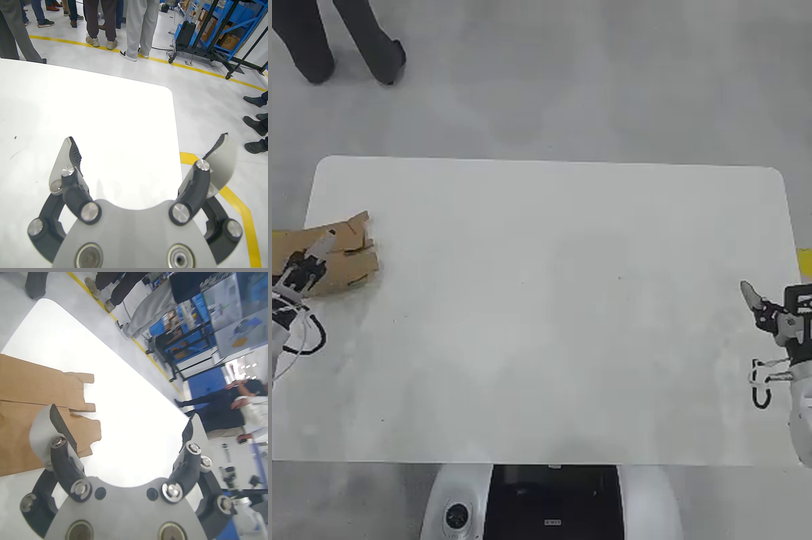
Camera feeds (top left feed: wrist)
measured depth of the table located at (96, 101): 1.1 feet
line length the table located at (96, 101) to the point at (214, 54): 7.5 feet
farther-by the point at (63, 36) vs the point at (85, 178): 4.7 feet
